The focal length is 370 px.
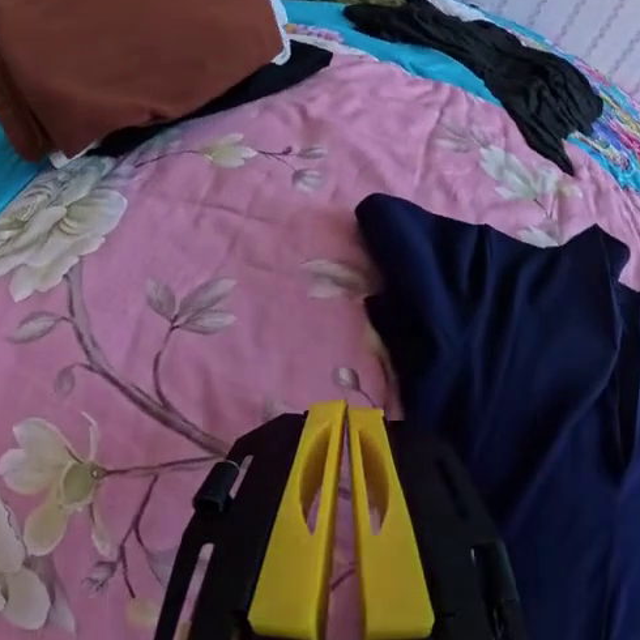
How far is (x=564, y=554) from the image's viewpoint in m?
0.22

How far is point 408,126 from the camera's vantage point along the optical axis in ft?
1.57

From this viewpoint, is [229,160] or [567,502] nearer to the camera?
[567,502]

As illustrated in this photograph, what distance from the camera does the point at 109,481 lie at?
204 mm

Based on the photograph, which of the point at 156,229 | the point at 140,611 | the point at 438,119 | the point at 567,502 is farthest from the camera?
the point at 438,119

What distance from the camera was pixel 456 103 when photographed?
0.57 meters

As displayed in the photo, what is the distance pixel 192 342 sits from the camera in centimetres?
26.7

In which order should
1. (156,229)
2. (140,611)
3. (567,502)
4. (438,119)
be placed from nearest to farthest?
(140,611), (567,502), (156,229), (438,119)

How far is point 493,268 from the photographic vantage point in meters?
0.34

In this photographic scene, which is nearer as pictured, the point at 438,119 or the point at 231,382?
the point at 231,382

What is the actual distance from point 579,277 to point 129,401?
457 mm

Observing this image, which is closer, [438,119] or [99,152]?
[99,152]

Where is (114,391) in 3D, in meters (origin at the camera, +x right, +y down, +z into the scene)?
(-0.146, 0.044, 0.235)

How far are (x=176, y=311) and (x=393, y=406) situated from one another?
0.18 metres

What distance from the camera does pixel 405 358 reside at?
273 mm

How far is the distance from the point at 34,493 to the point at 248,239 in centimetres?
26.5

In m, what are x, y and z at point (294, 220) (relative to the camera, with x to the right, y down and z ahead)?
(-0.025, -0.096, 0.351)

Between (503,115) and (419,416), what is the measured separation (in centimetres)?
65.2

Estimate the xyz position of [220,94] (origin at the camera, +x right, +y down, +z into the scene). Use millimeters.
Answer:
(-122, -275, 402)

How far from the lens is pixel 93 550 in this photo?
0.591ft

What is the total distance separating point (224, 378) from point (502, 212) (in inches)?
15.18

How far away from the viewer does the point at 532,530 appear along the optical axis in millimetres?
226

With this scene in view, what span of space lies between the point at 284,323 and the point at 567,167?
23.41 inches
